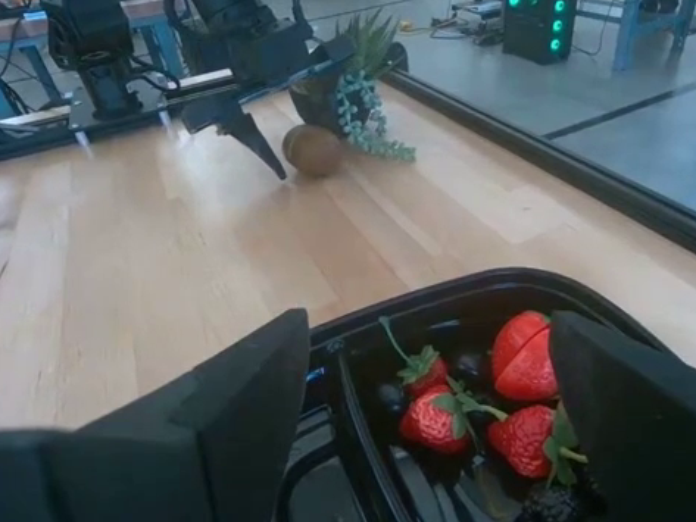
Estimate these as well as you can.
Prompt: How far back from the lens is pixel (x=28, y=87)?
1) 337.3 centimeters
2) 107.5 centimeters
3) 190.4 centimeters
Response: 3

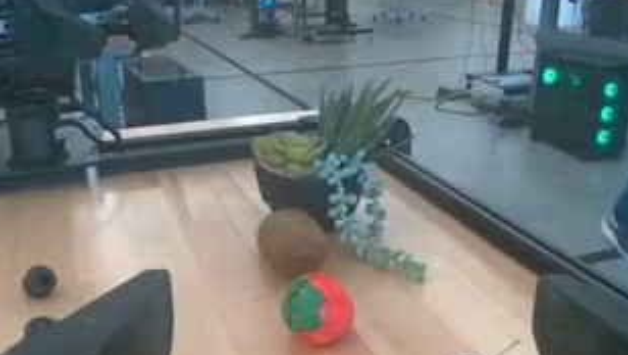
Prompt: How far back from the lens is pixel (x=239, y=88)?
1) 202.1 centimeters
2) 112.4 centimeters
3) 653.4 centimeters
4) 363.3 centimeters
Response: 4

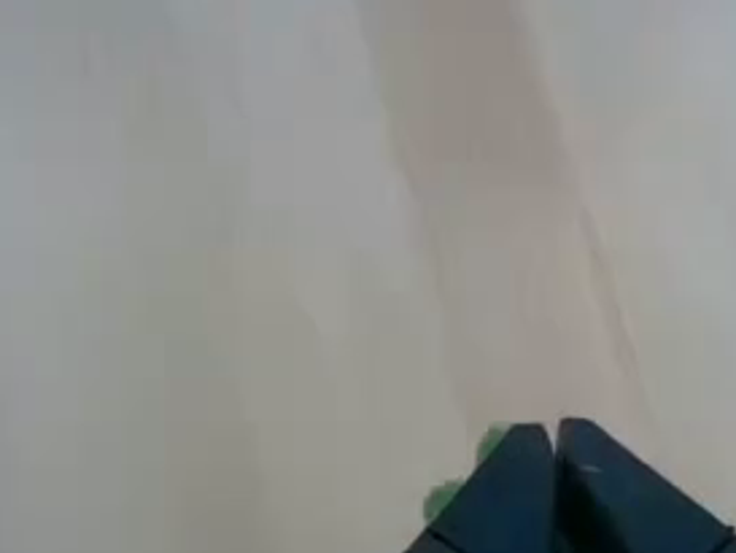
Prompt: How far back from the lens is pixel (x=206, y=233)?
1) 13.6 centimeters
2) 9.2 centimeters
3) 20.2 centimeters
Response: 3

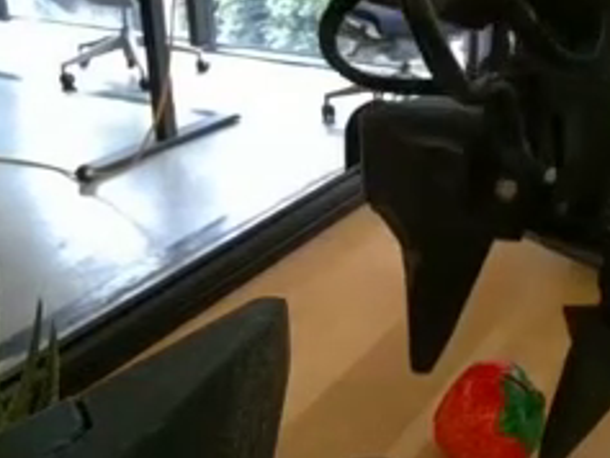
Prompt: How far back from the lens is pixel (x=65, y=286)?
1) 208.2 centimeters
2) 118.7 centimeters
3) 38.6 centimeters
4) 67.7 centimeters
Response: 1

